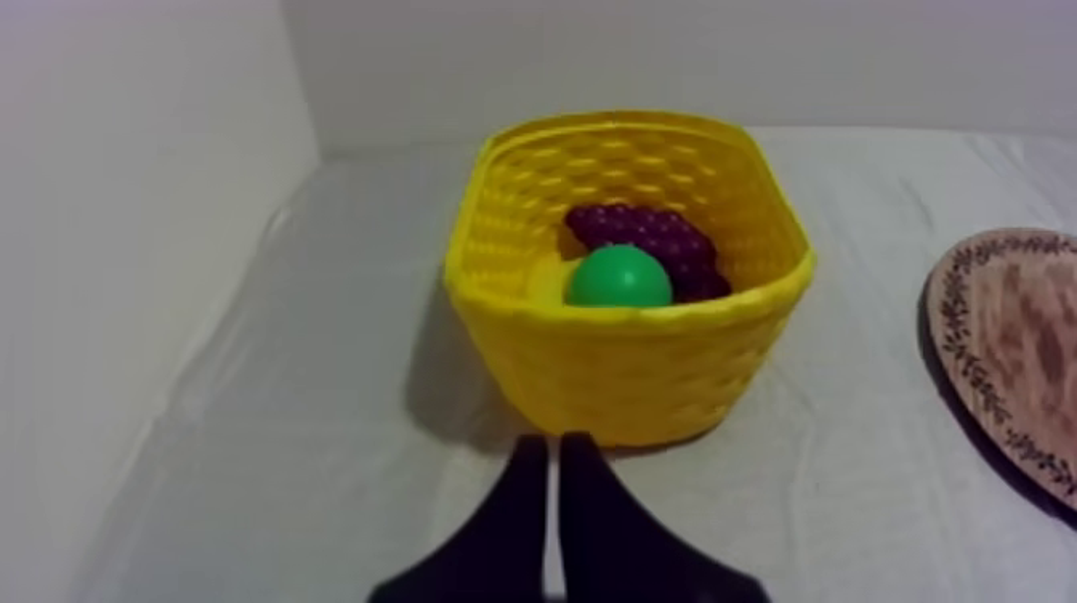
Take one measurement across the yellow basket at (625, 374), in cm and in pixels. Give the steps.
Physical size ≈ 17.6 cm
Opposite edges: (453, 237), (789, 311)
Apparent size = √((789 − 453)² + (311 − 237)²) = 344 px
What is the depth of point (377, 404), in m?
0.388
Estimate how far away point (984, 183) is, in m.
0.479
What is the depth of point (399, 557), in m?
0.300
